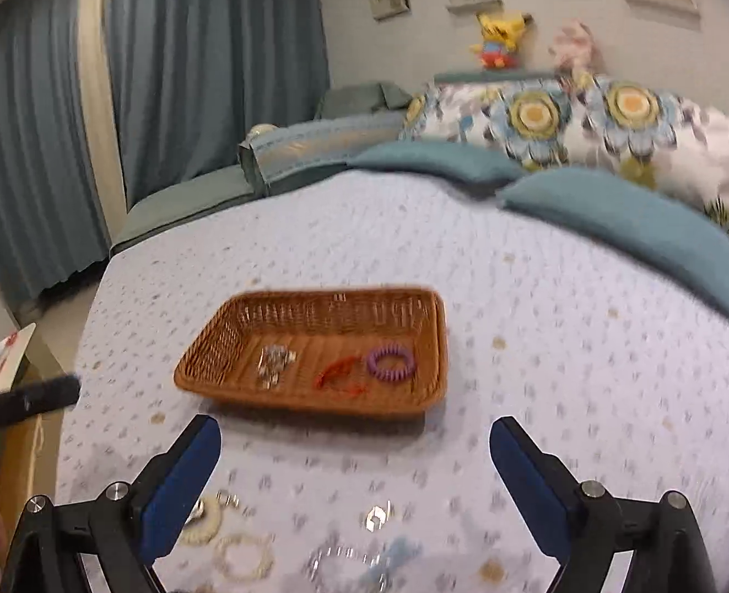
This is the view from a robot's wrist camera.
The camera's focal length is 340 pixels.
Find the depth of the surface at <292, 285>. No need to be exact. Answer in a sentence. The estimated depth of the surface at <292, 285> from the camera is 58 centimetres.
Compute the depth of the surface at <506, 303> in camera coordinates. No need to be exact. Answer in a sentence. The surface at <506, 303> sits 48 centimetres from the camera.
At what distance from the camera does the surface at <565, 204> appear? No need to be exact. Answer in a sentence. The estimated depth of the surface at <565, 204> from the camera is 63 centimetres.
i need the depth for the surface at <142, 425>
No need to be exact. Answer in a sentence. The distance between the camera and the surface at <142, 425> comes out to 33 centimetres.
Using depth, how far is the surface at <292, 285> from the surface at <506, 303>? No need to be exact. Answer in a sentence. The surface at <292, 285> and the surface at <506, 303> are 35 centimetres apart.
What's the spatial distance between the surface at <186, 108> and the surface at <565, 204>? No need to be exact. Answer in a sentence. A straight line from the surface at <186, 108> to the surface at <565, 204> would be 229 centimetres long.
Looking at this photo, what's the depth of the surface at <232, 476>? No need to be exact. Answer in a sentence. The surface at <232, 476> appears at a camera distance of 28 centimetres.
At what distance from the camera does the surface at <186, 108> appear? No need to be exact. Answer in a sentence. The range from the camera to the surface at <186, 108> is 182 centimetres.
